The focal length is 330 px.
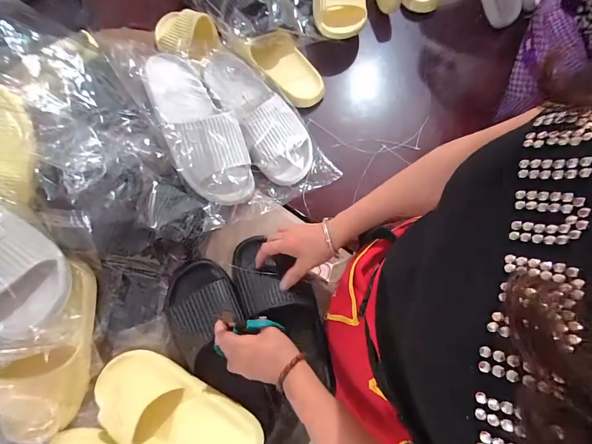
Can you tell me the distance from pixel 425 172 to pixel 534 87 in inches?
16.41

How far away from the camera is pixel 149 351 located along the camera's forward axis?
18.86 inches

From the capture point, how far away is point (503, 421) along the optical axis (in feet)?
0.463

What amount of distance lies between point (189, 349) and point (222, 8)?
56.0 cm

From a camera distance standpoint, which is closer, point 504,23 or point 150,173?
point 150,173

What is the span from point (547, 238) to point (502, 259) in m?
0.023

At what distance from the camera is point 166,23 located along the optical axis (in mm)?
661

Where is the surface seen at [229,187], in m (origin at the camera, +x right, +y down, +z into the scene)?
(-0.110, -0.057, 0.537)

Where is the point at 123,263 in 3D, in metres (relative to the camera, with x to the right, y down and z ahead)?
(-0.245, 0.059, 0.465)

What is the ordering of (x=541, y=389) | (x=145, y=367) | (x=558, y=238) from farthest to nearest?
(x=145, y=367)
(x=558, y=238)
(x=541, y=389)

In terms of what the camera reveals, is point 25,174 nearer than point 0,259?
No

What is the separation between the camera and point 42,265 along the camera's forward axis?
393 millimetres

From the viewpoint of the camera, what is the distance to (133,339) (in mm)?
485

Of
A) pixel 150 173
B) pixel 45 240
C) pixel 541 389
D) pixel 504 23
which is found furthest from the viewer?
pixel 504 23

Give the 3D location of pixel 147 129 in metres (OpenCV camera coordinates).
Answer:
(-0.232, -0.145, 0.509)

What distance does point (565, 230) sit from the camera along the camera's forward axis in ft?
0.539

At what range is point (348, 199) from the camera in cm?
58.2

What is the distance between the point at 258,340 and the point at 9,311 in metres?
0.284

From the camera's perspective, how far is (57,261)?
1.330 ft

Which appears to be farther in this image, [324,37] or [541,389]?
[324,37]

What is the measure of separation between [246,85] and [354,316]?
45.6 centimetres

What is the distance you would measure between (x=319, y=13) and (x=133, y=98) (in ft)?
1.307

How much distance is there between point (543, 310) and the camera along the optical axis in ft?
0.500
